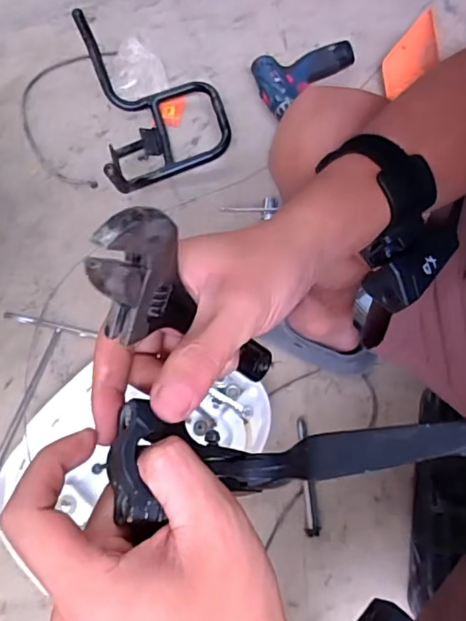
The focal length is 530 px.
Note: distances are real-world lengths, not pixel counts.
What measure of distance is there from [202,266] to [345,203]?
0.302 feet

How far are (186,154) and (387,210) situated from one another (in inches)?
27.69

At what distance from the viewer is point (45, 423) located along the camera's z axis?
747mm

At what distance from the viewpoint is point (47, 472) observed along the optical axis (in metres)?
0.210

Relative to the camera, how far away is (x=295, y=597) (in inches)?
26.38

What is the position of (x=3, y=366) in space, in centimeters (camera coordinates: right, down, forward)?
(-33.1, 8.0, 80.5)

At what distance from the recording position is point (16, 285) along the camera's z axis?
861 mm

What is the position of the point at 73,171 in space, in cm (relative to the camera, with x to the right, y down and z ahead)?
(-27.3, -24.3, 93.3)

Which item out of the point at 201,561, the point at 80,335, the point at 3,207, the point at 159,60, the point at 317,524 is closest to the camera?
the point at 201,561

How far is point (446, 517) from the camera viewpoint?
592 millimetres

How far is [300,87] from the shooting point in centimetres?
93.5

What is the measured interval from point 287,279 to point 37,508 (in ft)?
0.452

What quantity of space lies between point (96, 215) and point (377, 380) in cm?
51.9

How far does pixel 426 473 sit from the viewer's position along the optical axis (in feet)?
2.160

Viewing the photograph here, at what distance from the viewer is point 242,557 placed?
208 millimetres

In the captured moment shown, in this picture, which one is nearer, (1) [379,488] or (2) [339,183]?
(2) [339,183]

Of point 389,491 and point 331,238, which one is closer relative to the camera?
point 331,238

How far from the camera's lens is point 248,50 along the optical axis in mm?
1014

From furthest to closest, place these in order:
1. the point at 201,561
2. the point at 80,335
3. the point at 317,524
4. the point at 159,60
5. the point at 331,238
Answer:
the point at 159,60, the point at 80,335, the point at 317,524, the point at 331,238, the point at 201,561

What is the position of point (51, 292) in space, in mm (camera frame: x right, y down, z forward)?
(-283, -30, 857)

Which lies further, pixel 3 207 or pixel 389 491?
pixel 3 207

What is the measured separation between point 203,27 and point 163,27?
0.261ft

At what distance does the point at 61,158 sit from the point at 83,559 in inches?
34.12
